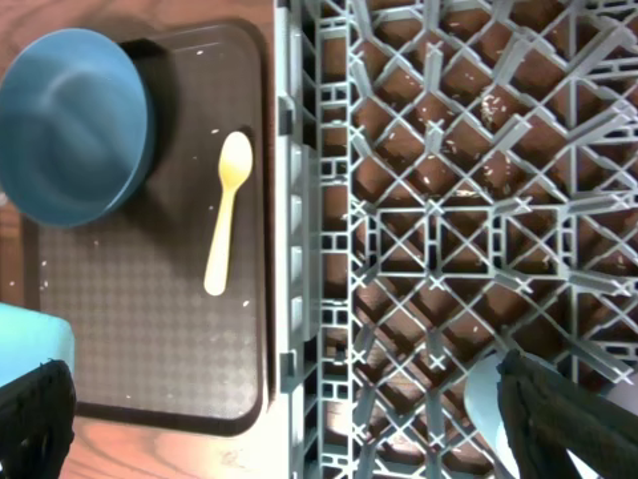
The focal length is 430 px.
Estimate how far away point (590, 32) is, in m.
0.332
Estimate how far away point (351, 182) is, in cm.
38.2
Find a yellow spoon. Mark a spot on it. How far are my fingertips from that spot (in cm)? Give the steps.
Where the fingertips would meet: pixel (276, 395), depth ≈ 9.5 cm
Yellow spoon: pixel (235, 157), depth ≈ 41.9 cm
Ahead = object depth - fingertip depth = 41.9 - 9.5 = 32.4 cm
Right of the fingertips ≈ -4.0 cm
Down from the fingertips ≈ -11.2 cm
Straight-line distance = sqrt(ahead^2 + right^2 + down^2) = sqrt(32.4^2 + (-4.0)^2 + (-11.2)^2) = 34.5 cm
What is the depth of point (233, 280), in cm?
43.0
